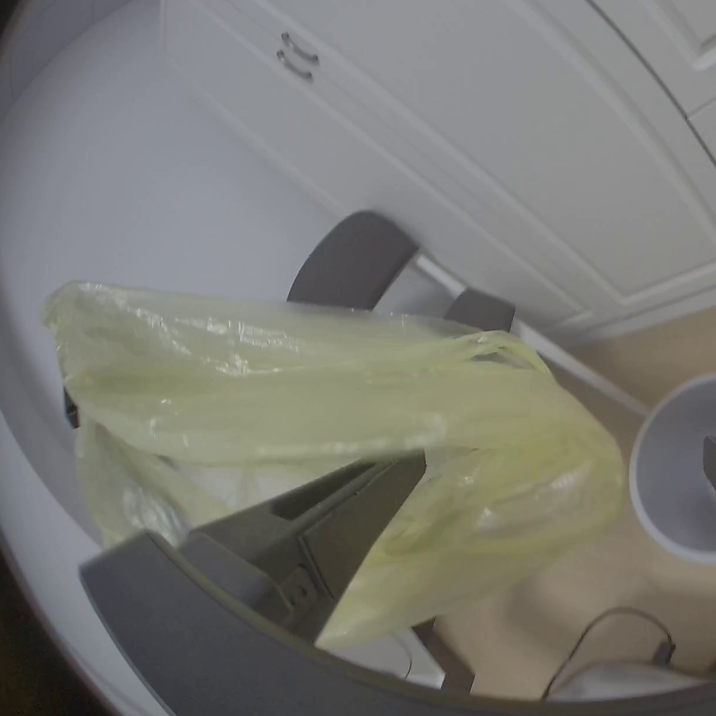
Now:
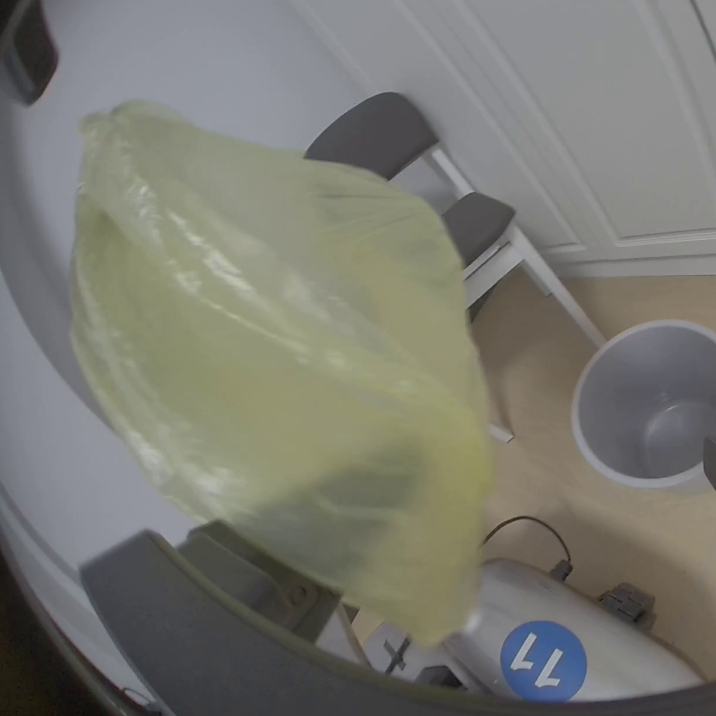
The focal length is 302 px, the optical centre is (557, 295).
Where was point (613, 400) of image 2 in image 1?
[671, 469]
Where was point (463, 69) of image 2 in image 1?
[425, 174]
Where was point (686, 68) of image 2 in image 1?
[643, 115]
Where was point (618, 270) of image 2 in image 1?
[631, 325]
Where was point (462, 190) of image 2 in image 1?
[455, 290]
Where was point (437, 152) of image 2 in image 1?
[421, 259]
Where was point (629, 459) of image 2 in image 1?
[704, 521]
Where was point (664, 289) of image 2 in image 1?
[682, 331]
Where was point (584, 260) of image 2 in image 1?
[593, 325]
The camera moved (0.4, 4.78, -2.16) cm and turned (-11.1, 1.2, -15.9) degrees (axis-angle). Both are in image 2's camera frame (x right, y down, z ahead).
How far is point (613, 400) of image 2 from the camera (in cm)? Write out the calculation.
Same point in image 1: (671, 469)
Lens distortion: too large to triangulate
Depth by eye: about 47.8 cm
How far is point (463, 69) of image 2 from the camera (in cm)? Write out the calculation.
Same point in image 1: (425, 174)
Lens distortion: too large to triangulate
Depth by eye: about 52.0 cm
